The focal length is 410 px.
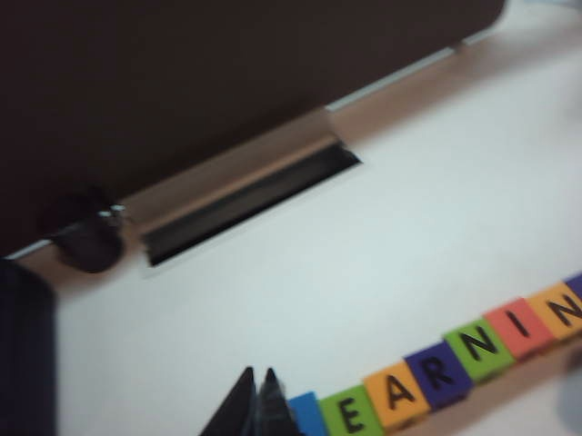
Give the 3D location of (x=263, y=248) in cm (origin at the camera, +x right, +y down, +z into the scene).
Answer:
(-5.2, 4.3, 60.5)

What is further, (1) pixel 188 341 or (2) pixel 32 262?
(2) pixel 32 262

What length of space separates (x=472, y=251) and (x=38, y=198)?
1.987 ft

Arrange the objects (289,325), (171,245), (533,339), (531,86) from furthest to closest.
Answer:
(531,86)
(171,245)
(289,325)
(533,339)

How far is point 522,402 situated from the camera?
43.4 cm

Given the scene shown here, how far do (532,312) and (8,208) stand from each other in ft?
2.23

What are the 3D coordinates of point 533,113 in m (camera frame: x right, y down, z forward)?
(0.386, -0.175, 0.683)

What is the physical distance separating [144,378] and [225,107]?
0.39 meters

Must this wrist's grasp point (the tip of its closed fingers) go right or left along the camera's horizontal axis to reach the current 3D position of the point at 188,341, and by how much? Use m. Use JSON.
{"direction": "left", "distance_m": 0.133}

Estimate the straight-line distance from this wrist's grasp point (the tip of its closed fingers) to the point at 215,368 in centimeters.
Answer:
44.8

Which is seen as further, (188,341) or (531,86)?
(531,86)

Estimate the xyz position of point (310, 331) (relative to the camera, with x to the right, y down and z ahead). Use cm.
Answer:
(1.5, 14.1, 51.8)

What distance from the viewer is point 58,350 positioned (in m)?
0.56

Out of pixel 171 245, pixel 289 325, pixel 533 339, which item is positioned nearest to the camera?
pixel 533 339

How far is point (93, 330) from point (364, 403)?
0.38 meters

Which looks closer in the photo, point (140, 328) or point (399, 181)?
point (140, 328)

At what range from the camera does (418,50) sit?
73.8 centimetres

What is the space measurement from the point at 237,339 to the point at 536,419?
341 millimetres

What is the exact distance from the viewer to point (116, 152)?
594 millimetres

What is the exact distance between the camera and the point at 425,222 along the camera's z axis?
0.59 meters

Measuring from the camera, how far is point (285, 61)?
24.39 inches

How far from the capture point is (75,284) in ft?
2.03

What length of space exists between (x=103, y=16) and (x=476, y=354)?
540 mm

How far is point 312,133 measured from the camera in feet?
2.31

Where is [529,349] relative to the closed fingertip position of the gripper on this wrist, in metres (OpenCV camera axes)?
(0.242, 0.093, 0.323)

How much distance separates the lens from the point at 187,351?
0.53 m

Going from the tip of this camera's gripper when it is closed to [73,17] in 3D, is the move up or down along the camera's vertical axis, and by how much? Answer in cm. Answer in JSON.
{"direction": "up", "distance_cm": 25.6}
